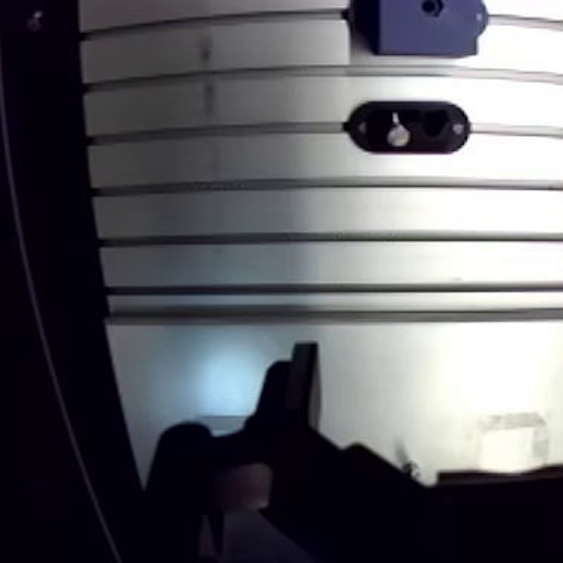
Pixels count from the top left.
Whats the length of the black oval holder 10.9 cm
